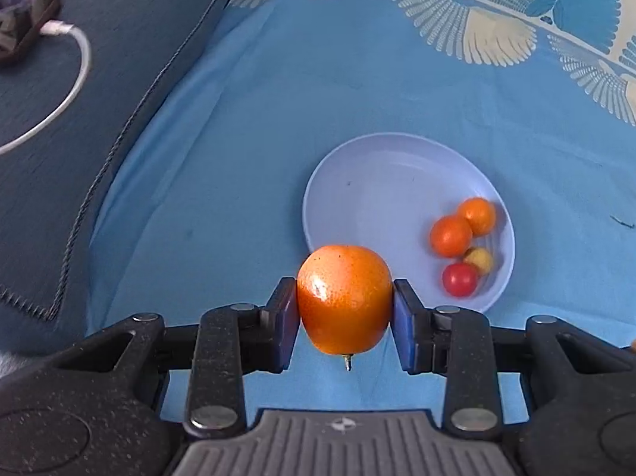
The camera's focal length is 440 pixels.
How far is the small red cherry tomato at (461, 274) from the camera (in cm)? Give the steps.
Actual size ≈ 3.1 cm
Edge pixels: (452, 296), (467, 263)
Apparent size = √((467 − 452)² + (296 − 263)²) = 36 px
Distance from the camera = focal length × actual size ÷ apparent size = 440 × 3.1 ÷ 36 = 37.9 cm
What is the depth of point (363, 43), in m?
0.530
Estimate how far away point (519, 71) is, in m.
0.575
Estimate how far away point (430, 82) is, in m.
0.520
